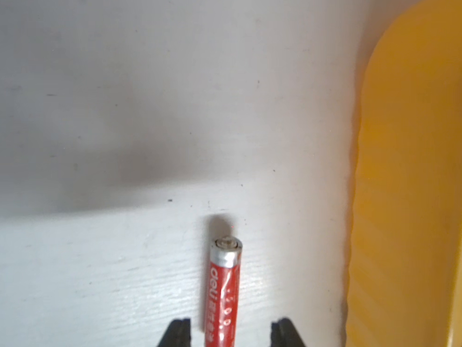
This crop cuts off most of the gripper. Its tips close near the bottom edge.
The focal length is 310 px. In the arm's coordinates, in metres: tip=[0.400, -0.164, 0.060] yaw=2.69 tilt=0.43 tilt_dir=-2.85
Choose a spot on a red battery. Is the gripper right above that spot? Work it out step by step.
Red battery: pixel (223, 300)
Going straight down, the gripper lands at: (204, 268)
Offset right in the picture ~ 0.006 m
Offset up in the picture ~ -0.012 m
Picture right, in the arm's axes = (cos(yaw), sin(yaw)) = (cos(2.69), sin(2.69)) = (-0.900, 0.436)
Picture up, in the arm's axes = (-sin(yaw), cos(yaw)) = (-0.436, -0.900)
Move = offset right * picture right + offset up * picture up = 0.006 * (-0.900, 0.436) + (-0.012) * (-0.436, -0.900) = (0.000, 0.013) m
New position = tip + move = (0.400, -0.164) + (0.000, 0.013) = (0.400, -0.151) m
Length of the move = sqrt(0.000**2 + 0.013**2) = 0.013 m
Lined up (within 0.02 m)? 0.013 < 0.02, so yes
